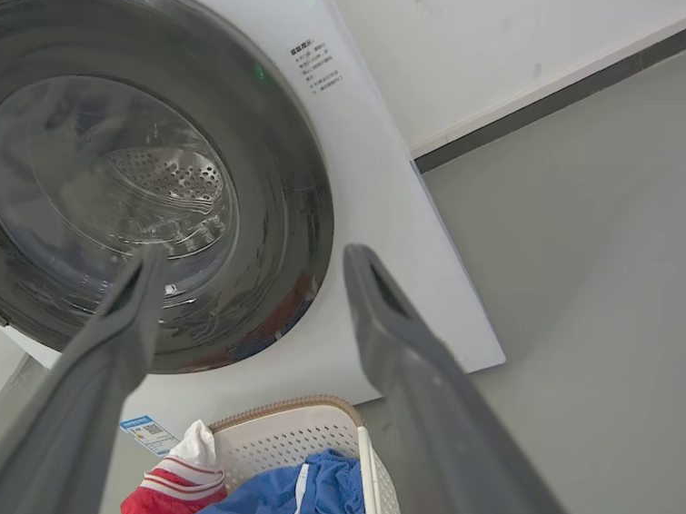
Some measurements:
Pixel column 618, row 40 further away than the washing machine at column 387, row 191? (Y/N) Y
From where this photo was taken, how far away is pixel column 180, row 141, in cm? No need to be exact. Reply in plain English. About 47 cm.
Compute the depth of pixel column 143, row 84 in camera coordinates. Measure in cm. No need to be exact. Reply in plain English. Somewhere near 37 cm.
